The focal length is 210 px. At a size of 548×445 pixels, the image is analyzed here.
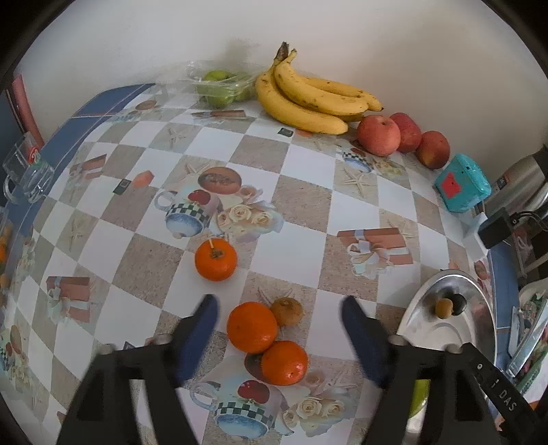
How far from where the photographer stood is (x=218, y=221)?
0.684ft

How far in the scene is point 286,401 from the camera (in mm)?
142

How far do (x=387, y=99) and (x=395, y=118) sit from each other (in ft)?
0.22

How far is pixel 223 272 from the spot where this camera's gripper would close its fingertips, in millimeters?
55

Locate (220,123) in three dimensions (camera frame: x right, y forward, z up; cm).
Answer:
(-8.8, 27.7, 18.0)

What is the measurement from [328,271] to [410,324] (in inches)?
4.51

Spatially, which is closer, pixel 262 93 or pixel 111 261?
pixel 111 261

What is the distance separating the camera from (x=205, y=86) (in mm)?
252

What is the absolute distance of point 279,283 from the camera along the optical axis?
190 millimetres

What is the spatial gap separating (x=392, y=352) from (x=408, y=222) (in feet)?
0.76

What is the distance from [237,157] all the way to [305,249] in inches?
5.66

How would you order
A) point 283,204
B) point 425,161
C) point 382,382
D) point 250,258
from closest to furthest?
point 382,382, point 250,258, point 283,204, point 425,161

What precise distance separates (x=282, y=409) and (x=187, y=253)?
0.554 ft

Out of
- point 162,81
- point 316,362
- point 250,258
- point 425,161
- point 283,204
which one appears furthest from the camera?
point 425,161

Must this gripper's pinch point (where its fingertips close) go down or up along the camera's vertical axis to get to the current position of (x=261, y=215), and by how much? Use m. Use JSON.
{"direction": "up", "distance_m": 0.062}

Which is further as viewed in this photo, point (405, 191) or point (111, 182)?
point (405, 191)

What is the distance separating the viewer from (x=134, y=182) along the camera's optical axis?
0.22 meters

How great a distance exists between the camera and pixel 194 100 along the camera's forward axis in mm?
317

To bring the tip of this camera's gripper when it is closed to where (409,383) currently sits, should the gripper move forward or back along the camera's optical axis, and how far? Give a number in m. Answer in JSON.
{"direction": "back", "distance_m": 0.083}

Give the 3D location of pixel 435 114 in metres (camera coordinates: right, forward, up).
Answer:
(0.338, 0.292, 0.270)

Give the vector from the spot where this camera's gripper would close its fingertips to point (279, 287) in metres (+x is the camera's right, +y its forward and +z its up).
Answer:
(0.002, 0.058, -0.008)

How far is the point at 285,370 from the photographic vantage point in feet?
0.43

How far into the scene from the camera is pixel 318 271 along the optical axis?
200 millimetres

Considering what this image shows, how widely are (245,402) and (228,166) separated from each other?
0.25m

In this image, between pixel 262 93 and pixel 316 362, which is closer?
pixel 316 362

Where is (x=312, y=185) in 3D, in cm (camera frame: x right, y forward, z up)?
(4.2, 24.4, 6.7)

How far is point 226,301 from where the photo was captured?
176 millimetres
